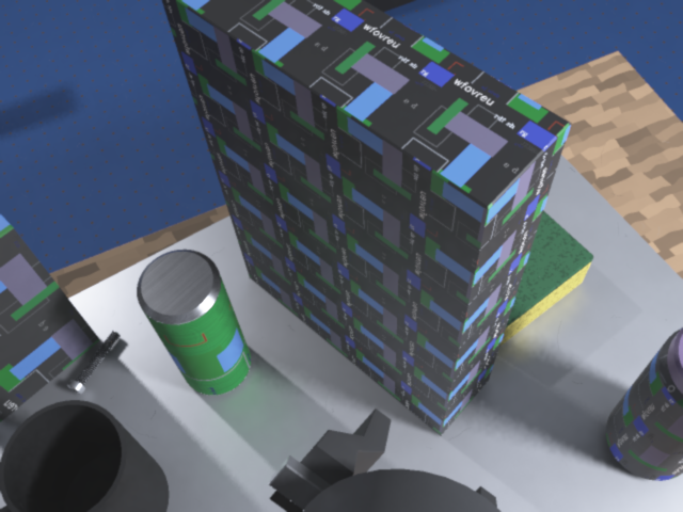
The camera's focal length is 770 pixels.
distance the box at x=372, y=184 to the can at x=194, y=320: 0.171 meters
measured depth of the bolt at x=93, y=363: 0.590 meters
real distance the point at x=91, y=488 to the bolt at x=93, y=363: 0.094 meters
depth of the box at x=372, y=184: 0.357 meters
distance from camera to the point at x=412, y=509: 0.218 meters
depth to the can at x=194, y=320: 0.471 meters
est. distance the point at x=270, y=255 to the point at x=412, y=509: 0.344 meters
